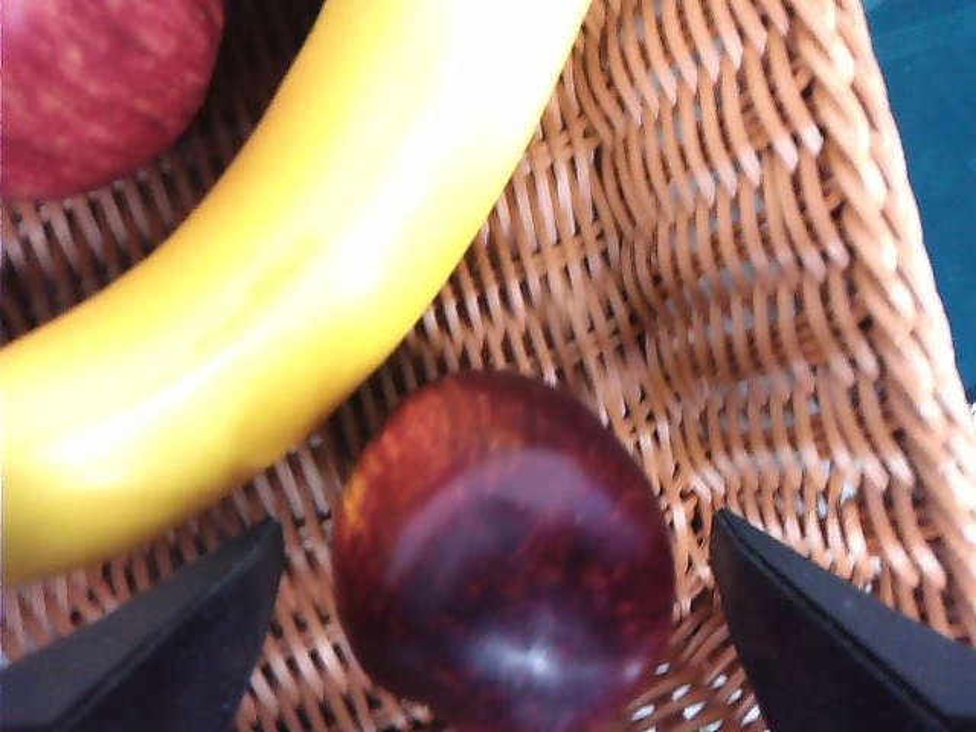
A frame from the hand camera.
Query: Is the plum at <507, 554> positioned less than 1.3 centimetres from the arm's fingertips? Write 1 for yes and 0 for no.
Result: 0
